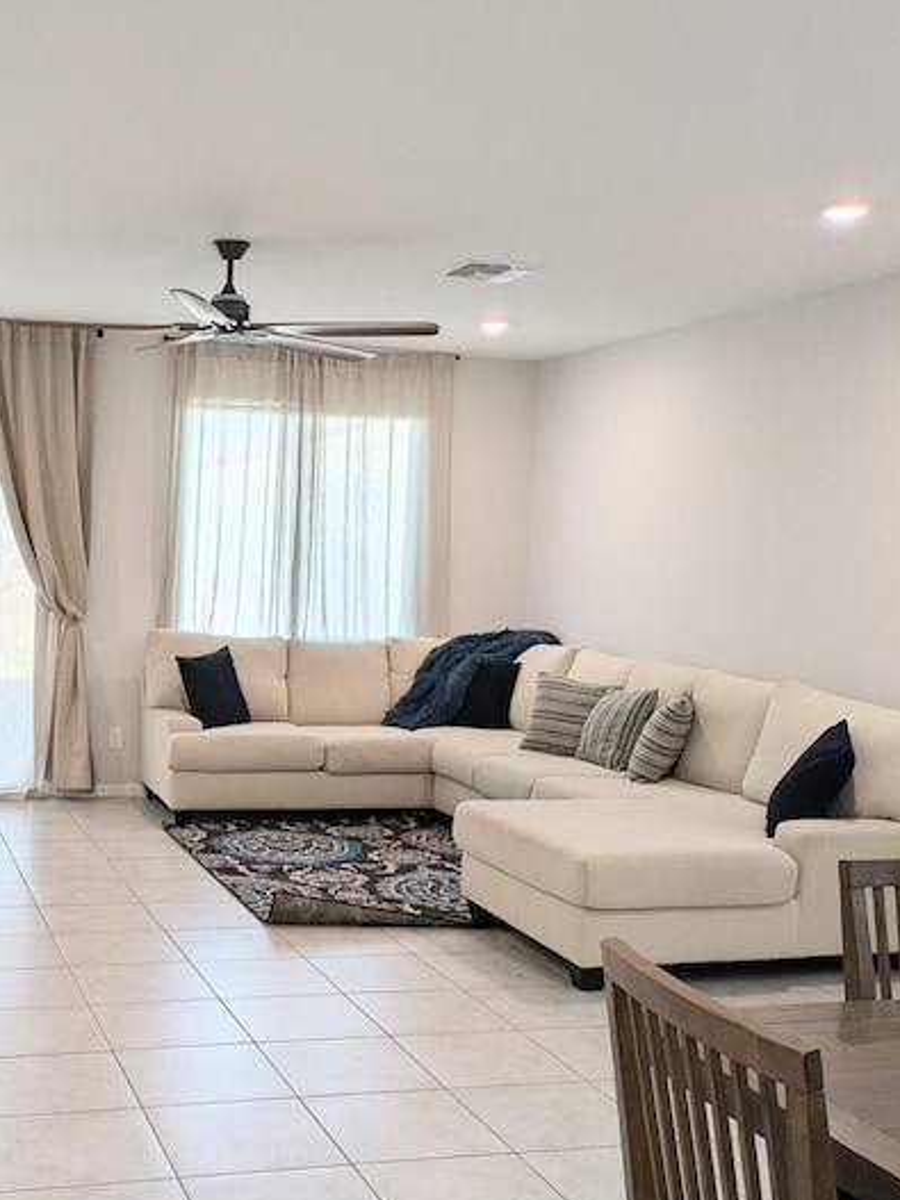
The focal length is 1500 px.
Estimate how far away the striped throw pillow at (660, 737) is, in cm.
648.0
